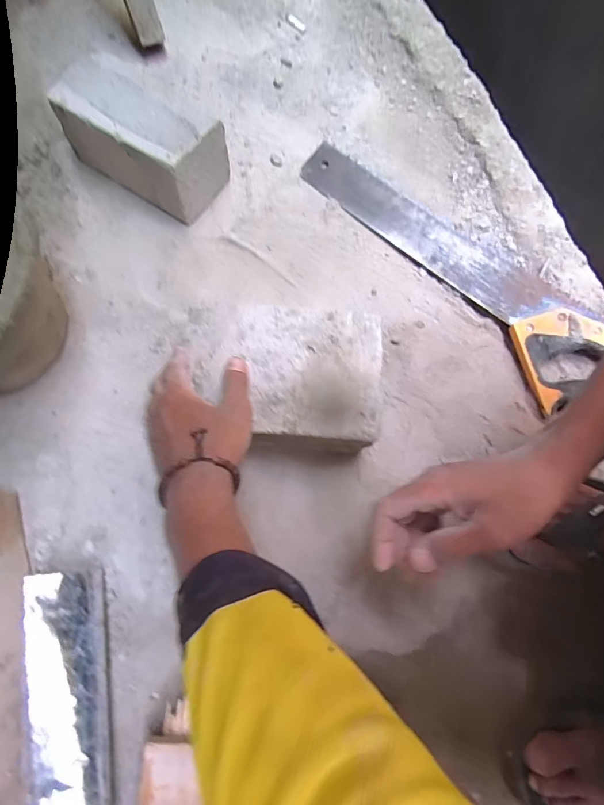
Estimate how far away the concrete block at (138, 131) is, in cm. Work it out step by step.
Endpoints: (54, 82), (225, 187)
Actual span: about 26.2 cm
Span in the image = sqrt((225 - 54)^2 + (187 - 82)^2) = 201 px
Focal length: about 400 px
Distance from the camera = focal length * actual span / span in the image = 400 * 26.2 / 201 = 52.1 cm
